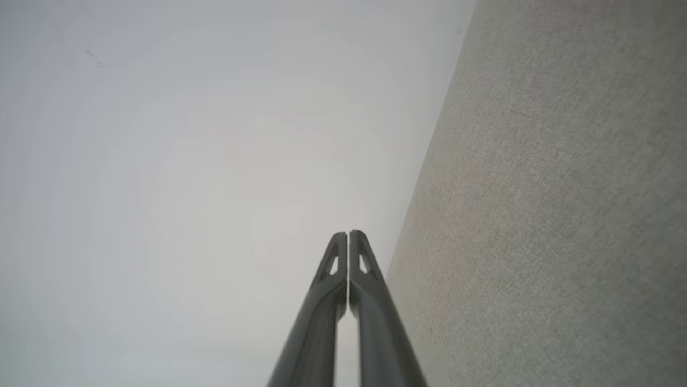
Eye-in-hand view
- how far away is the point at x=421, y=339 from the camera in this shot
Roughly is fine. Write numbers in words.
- Thirty-three centimetres.
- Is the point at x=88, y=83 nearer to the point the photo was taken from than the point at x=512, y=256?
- No.
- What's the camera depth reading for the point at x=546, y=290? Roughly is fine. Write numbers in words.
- Seventeen centimetres.
